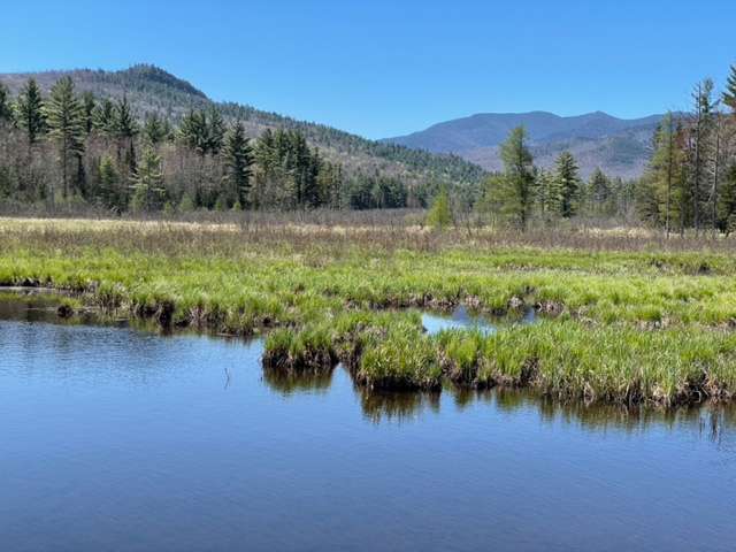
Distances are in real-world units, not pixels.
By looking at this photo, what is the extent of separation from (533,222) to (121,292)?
56.0m

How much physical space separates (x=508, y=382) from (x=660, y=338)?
352 cm

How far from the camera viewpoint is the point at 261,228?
43812 mm

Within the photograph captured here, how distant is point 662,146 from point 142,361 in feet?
204

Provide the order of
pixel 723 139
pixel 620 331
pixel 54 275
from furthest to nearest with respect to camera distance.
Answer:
1. pixel 723 139
2. pixel 54 275
3. pixel 620 331

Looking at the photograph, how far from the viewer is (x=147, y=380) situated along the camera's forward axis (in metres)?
13.6

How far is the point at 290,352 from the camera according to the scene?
14.7 m

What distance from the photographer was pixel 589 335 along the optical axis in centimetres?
1530

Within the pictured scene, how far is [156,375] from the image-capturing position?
13.9m

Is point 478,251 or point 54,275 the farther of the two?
point 478,251

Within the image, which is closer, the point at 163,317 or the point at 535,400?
the point at 535,400

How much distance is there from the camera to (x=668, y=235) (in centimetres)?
5203

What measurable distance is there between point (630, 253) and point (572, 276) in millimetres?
11816

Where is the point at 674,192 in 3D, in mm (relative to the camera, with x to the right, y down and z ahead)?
(26701, -7264, 65438)

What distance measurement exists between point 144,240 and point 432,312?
587 inches

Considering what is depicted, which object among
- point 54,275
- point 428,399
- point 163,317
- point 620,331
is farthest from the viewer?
point 54,275

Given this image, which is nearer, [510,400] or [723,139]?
[510,400]

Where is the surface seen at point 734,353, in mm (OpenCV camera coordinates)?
(7124, 1510, 14609)

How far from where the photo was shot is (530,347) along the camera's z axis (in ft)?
47.3

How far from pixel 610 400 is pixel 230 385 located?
6685 millimetres

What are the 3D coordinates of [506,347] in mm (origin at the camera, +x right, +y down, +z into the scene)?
(2651, 1375, 14367)

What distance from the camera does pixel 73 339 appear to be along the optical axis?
54.1 feet

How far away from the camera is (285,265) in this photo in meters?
27.4
